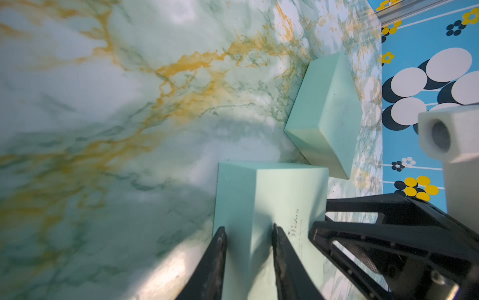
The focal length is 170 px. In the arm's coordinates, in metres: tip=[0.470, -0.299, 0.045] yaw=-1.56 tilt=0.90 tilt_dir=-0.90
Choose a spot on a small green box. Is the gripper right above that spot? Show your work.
Small green box: pixel (280, 197)
Where the gripper would land: (244, 238)
Gap right in the picture ≈ 0.020 m
Gap up in the picture ≈ 0.020 m
Picture right, in the arm's axes = (cos(yaw), sin(yaw)) = (cos(-1.56), sin(-1.56)) = (0.011, -1.000)
Picture up, in the arm's axes = (-sin(yaw), cos(yaw)) = (1.000, 0.011)
Move = gap right × picture right + gap up × picture up = 0.020 × (0.011, -1.000) + 0.020 × (1.000, 0.011) = (0.020, -0.020) m
Target = tip + move = (0.470, -0.299) + (0.020, -0.020) = (0.490, -0.319) m
Distance to move = √(0.020² + (-0.020)²) = 0.028 m
Lined up (within 0.02 m)? 0.028 ≥ 0.02, so no
